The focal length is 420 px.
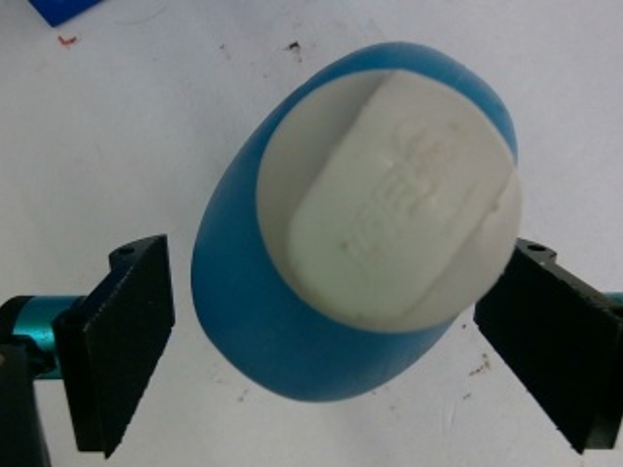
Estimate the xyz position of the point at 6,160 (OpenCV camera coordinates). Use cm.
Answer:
(-17.8, -4.3, 23.3)

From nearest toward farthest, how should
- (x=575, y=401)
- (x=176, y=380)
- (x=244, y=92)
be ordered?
1. (x=575, y=401)
2. (x=176, y=380)
3. (x=244, y=92)

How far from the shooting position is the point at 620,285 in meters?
0.253

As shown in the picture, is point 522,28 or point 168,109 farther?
point 522,28

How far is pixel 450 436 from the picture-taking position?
0.236 meters

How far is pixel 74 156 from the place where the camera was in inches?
9.29

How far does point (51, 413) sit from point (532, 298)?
24.4 cm

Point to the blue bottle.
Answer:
[296, 322]

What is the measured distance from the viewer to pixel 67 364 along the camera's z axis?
0.197 ft

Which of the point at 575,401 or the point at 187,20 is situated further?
the point at 187,20

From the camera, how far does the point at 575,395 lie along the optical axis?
7.5cm

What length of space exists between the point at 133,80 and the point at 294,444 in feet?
0.746

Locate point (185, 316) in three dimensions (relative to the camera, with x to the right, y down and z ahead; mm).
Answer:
(-70, 46, 231)

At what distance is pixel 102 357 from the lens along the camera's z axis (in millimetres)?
63

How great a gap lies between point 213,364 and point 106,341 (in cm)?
17.6

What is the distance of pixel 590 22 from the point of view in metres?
0.270

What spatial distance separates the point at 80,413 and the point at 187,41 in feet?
0.780

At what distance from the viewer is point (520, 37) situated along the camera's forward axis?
265mm
